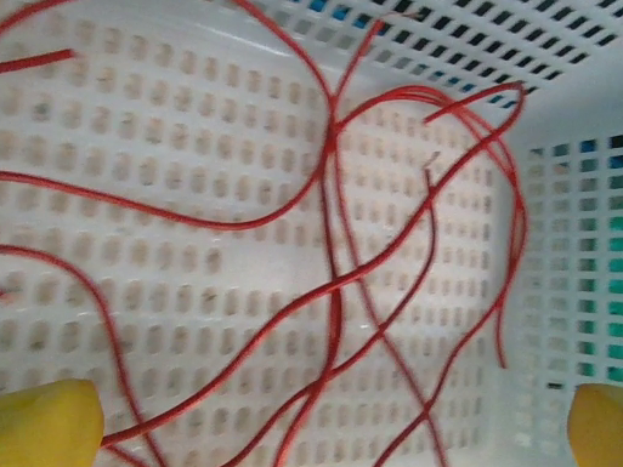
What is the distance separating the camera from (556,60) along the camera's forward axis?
0.699ft

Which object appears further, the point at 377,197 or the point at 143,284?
the point at 377,197

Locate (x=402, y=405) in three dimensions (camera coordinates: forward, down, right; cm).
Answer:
(22.7, 8.4, 4.4)

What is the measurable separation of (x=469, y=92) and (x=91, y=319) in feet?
0.660

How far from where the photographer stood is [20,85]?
164mm

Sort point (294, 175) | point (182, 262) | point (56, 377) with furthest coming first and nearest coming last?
point (294, 175) → point (182, 262) → point (56, 377)

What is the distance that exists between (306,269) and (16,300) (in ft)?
0.356

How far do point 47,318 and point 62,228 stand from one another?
31 mm

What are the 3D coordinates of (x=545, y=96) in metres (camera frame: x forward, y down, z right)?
(0.237, -0.070, 0.120)

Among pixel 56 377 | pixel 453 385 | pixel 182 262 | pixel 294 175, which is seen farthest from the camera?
pixel 453 385

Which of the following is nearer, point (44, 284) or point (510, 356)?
point (44, 284)

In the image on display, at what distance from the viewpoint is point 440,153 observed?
0.799 feet

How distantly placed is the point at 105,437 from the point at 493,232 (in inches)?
8.24

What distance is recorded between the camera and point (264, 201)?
0.662ft

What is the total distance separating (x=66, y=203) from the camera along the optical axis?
16.8 cm

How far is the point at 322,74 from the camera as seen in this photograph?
213 millimetres

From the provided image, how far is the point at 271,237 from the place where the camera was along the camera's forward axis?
7.97 inches

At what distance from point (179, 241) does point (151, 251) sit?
0.011 meters

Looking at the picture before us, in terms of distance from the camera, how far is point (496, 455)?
24.5cm

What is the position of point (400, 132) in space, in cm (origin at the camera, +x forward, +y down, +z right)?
(23.3, -5.0, 4.4)

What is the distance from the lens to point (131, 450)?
0.173 metres

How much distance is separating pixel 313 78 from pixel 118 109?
0.278 feet

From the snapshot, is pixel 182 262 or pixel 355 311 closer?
pixel 182 262
